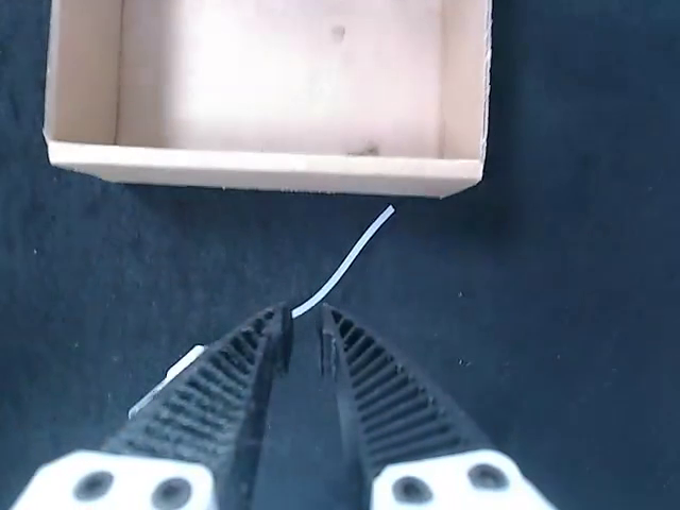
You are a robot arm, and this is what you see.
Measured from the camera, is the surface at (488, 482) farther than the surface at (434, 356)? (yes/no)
no
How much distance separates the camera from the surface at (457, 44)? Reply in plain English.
It's 209 mm away.
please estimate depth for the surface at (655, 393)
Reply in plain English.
The camera is 224 mm from the surface at (655, 393).
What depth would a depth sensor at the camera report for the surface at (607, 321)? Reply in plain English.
223 mm.
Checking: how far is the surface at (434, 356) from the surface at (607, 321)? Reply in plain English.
I get 81 mm.
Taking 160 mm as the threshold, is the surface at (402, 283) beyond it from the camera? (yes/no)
yes
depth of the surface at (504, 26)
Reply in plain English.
Roughly 225 mm from the viewpoint.
